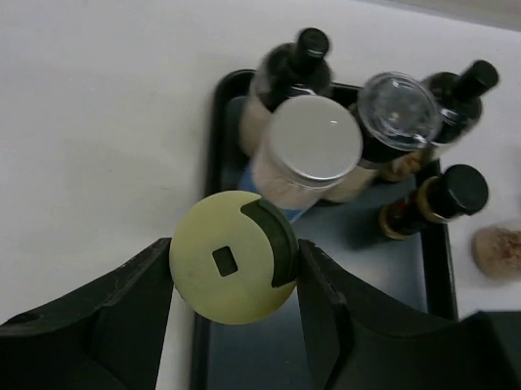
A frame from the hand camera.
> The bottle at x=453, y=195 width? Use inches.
1.4 in
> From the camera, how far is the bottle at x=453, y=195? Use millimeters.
286 mm
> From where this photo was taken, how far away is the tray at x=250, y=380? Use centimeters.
31.9 cm
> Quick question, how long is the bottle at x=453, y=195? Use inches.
4.1 in
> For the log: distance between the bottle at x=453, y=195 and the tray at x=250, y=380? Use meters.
0.220 m
